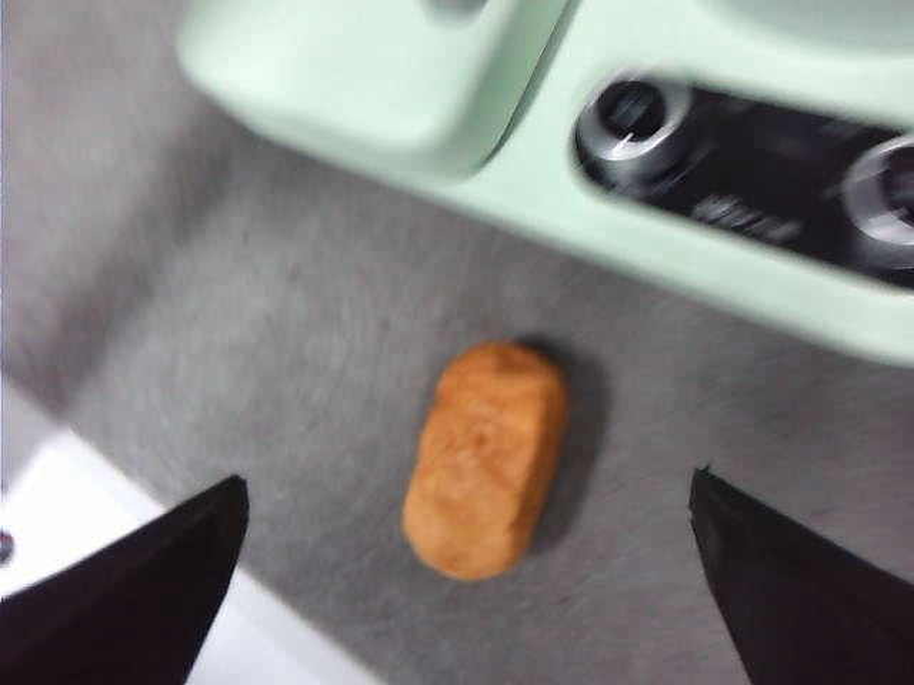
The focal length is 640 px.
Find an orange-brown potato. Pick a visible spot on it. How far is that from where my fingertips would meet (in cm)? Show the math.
Where the fingertips would meet: at (473, 494), depth ≈ 12.3 cm
Orange-brown potato: at (493, 428), depth ≈ 23.6 cm
Forward = object depth - fingertip depth = 23.6 - 12.3 = 11.3 cm
Right of the fingertips ≈ 0.8 cm
Down from the fingertips ≈ 0.3 cm
Straight-line distance = sqrt(forward^2 + right^2 + down^2) = sqrt(11.3^2 + 0.8^2 + 0.3^2) = 11.3 cm
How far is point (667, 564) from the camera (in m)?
0.248
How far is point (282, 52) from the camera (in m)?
0.268
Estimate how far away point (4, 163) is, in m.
0.470
